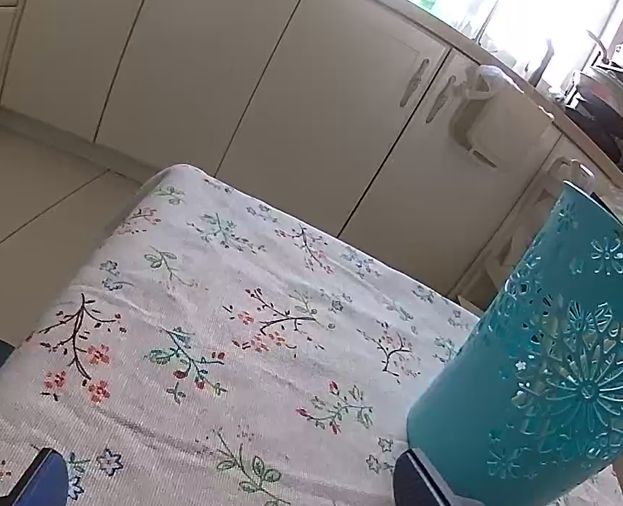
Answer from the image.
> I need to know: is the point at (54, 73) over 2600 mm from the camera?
no
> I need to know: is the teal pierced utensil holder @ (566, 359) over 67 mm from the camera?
yes
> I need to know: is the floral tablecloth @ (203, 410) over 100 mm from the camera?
yes
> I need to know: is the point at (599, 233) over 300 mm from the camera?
no
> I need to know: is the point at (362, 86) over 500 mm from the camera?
yes
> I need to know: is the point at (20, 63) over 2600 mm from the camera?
no
